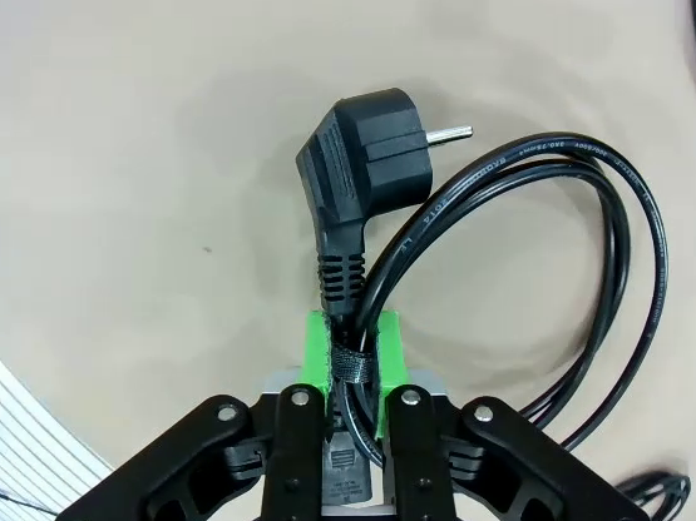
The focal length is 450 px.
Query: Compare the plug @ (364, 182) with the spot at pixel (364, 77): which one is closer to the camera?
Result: The plug @ (364, 182)
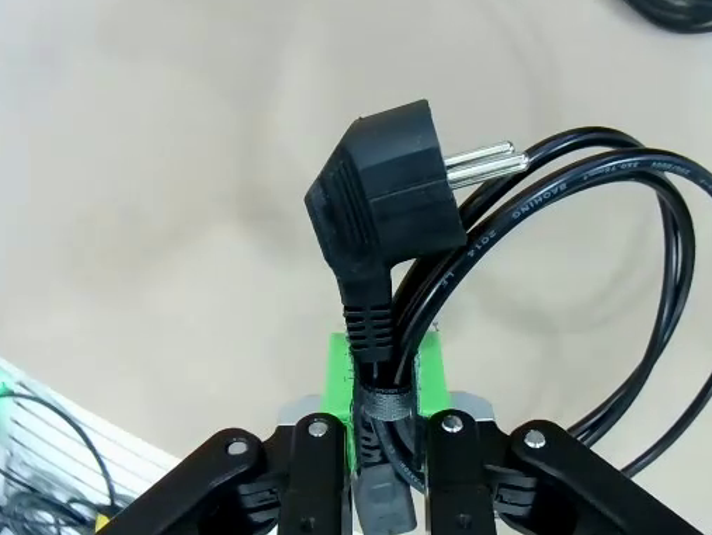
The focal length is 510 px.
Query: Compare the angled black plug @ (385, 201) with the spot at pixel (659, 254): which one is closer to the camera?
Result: The angled black plug @ (385, 201)
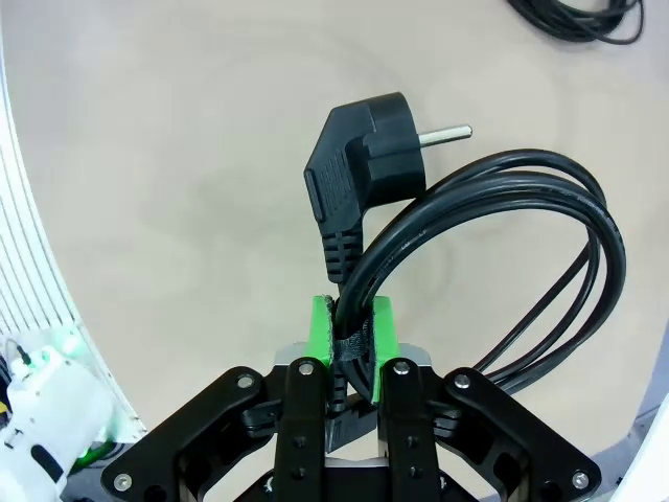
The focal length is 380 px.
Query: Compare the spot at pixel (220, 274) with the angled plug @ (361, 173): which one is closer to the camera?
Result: The angled plug @ (361, 173)
